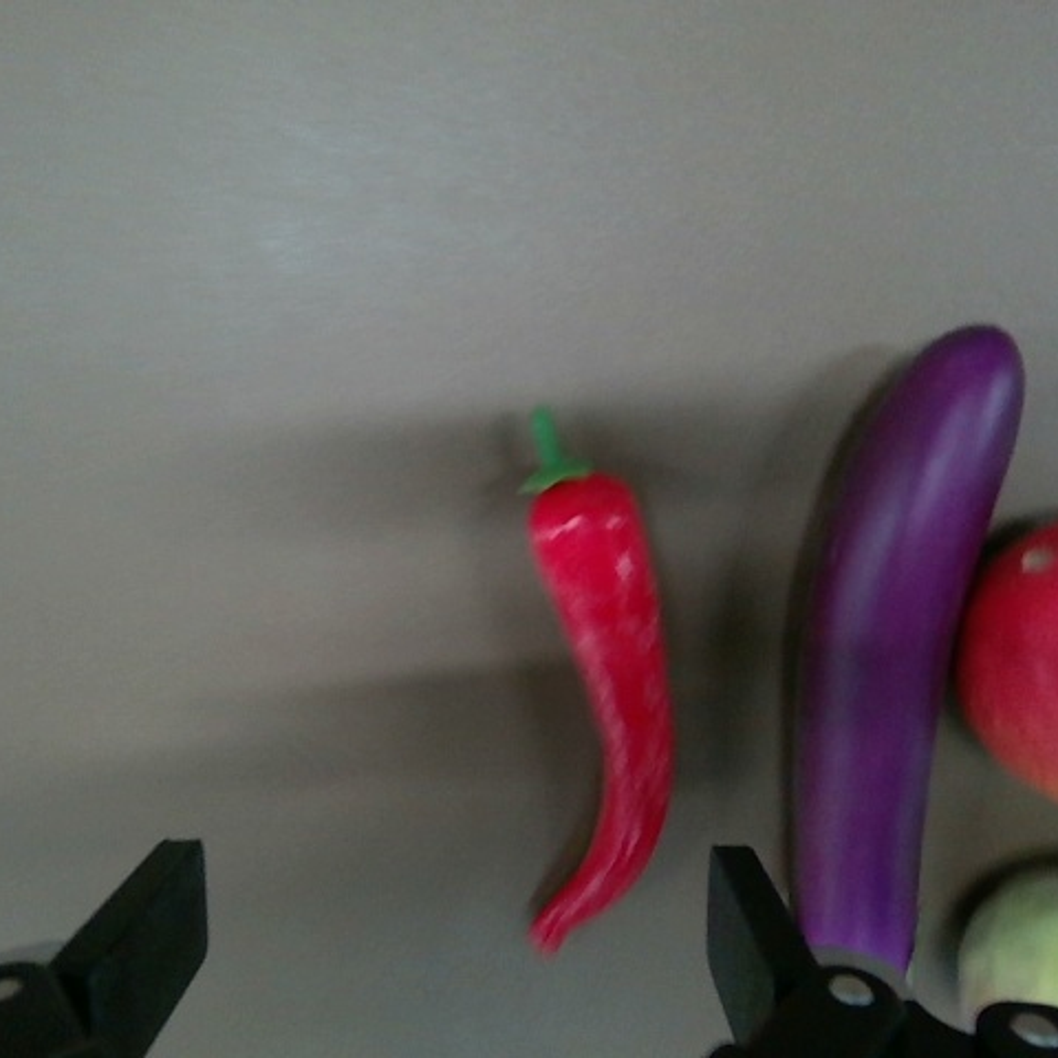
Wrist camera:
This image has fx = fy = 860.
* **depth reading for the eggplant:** 8.8 inches.
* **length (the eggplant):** 7.3 inches.
